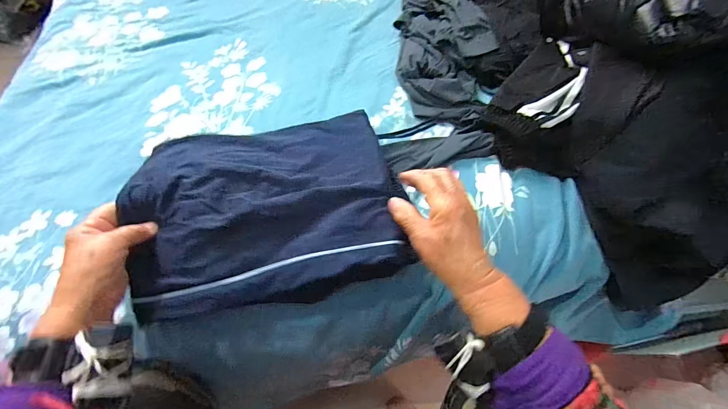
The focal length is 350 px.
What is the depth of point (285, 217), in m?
0.411
